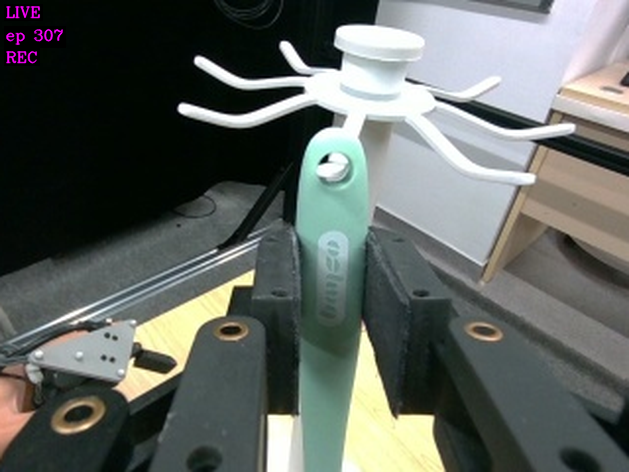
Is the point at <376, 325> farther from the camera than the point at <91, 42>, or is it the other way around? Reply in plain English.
Of the pair the point at <376, 325> and the point at <91, 42>, the one farther out is the point at <91, 42>.
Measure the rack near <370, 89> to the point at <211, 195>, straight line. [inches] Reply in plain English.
The distance of the rack near <370, 89> from the point at <211, 195> is about 74.5 inches.
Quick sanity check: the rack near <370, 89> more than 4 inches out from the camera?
Yes
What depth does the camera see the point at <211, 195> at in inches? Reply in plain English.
The distance from the camera to the point at <211, 195> is 76.8 inches.
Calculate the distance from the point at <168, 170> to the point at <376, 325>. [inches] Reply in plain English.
From the point at <168, 170> to the point at <376, 325> it is 61.3 inches.
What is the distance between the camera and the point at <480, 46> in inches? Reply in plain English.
Relative to the camera, the point at <480, 46> sits at a depth of 52.3 inches.
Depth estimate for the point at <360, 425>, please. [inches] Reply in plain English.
From the viewpoint of this photo, the point at <360, 425> is 19.1 inches away.
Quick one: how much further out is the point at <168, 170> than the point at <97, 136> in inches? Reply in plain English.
Along the depth axis, the point at <168, 170> lies beyond the point at <97, 136> by 10.5 inches.
